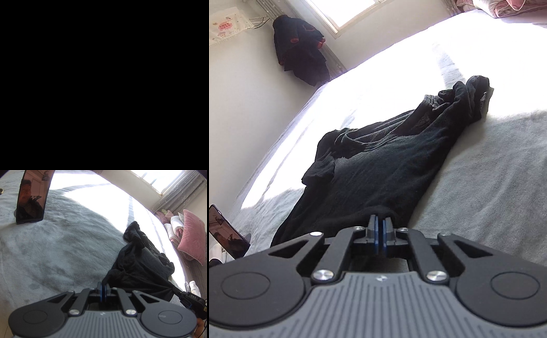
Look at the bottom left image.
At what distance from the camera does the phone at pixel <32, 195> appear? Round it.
The depth is 13 cm.

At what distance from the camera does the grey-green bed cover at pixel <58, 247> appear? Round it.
The depth is 17 cm.

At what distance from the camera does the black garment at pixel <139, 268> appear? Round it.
The depth is 23 cm.

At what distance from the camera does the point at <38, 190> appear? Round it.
The depth is 13 cm.

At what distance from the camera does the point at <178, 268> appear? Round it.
The depth is 56 cm.

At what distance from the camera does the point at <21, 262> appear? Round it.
The depth is 11 cm.

